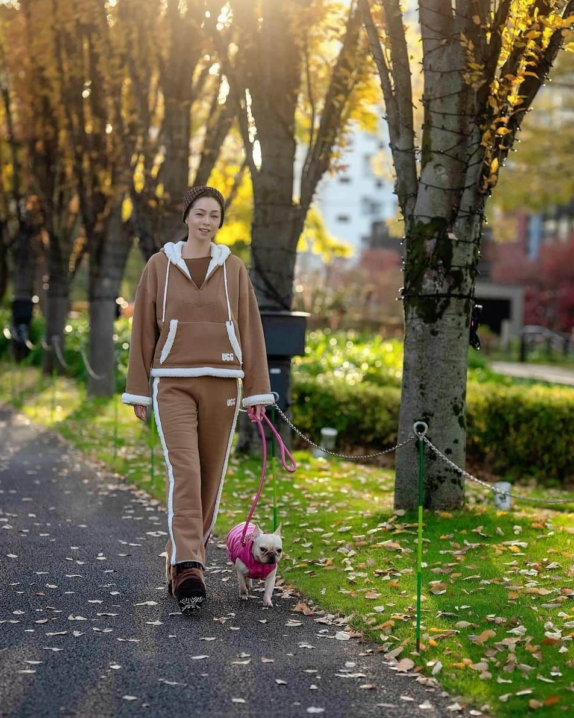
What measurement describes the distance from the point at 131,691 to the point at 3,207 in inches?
953

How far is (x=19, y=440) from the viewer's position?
13.7 metres

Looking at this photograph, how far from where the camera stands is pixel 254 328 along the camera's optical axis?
6.22m

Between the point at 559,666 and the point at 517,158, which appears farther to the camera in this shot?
the point at 517,158

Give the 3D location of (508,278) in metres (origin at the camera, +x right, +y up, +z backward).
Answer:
(12.45, 4.50, -61.32)

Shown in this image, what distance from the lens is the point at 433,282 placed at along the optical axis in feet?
26.8

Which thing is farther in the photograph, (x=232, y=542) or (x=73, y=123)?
(x=73, y=123)

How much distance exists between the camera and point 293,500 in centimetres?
944

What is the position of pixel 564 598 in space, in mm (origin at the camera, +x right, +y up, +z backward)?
(1558, -1345, -6136)

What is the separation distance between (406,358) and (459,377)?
16.6 inches

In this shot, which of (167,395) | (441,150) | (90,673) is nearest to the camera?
(90,673)

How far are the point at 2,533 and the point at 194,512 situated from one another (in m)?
2.64

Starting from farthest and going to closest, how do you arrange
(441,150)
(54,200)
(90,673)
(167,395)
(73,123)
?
(54,200), (73,123), (441,150), (167,395), (90,673)

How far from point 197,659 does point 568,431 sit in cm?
797

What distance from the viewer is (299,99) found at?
13.7 metres

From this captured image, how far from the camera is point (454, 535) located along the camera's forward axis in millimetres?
7770

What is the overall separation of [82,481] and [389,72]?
16.2 feet

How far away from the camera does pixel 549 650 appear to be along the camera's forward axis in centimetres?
525

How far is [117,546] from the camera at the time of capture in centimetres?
765

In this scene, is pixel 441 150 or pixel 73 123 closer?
pixel 441 150

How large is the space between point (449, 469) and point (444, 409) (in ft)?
1.59

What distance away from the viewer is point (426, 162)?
26.6 ft

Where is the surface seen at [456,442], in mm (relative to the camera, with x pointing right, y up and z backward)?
(1285, -636, -8302)
